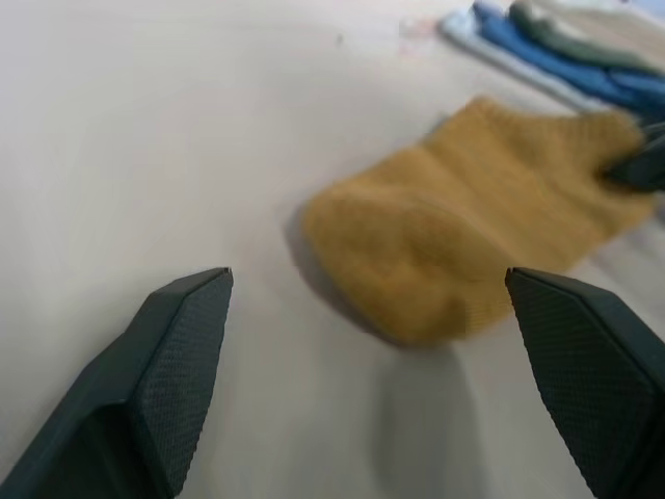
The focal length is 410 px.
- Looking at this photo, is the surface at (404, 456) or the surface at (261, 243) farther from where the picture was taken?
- the surface at (261, 243)
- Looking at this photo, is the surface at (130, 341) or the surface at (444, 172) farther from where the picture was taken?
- the surface at (444, 172)
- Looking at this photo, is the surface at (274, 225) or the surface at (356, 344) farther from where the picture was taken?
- the surface at (274, 225)
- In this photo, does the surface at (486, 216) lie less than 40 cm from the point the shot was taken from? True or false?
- true
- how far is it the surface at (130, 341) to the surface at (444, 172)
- 14.0 cm
